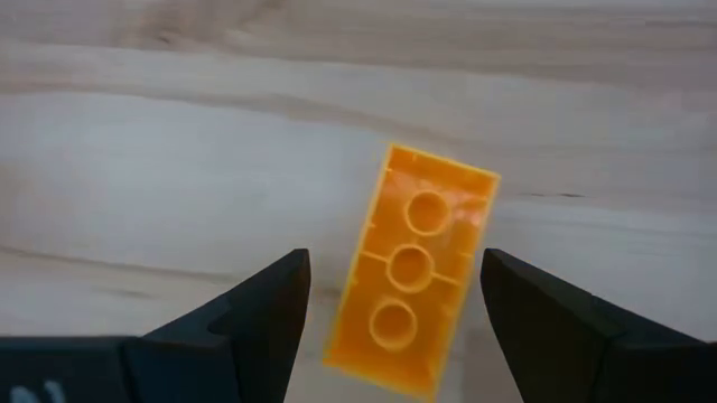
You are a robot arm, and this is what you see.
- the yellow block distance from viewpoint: 10.3 centimeters
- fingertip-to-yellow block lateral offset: right: 0.3 centimeters
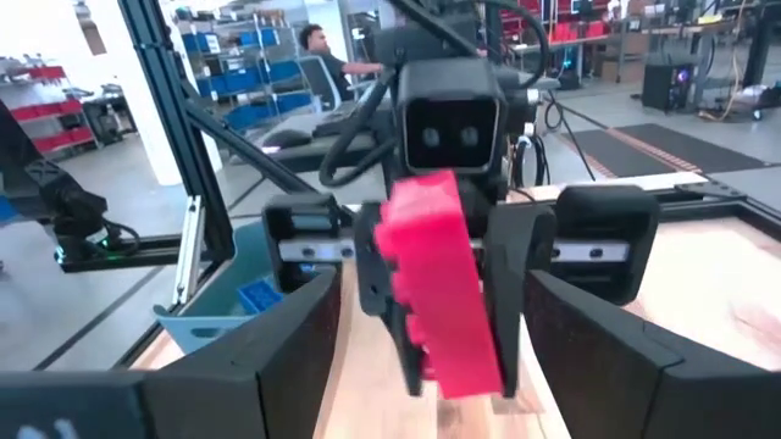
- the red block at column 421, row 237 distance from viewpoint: 10.1 centimeters
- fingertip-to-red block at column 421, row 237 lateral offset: left: 0.4 centimeters
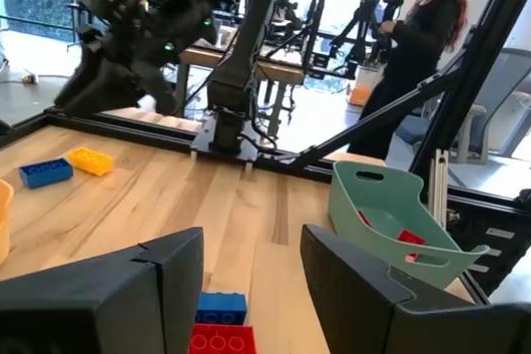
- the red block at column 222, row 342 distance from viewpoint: 27.4 centimeters
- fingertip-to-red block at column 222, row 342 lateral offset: left: 1.0 centimeters
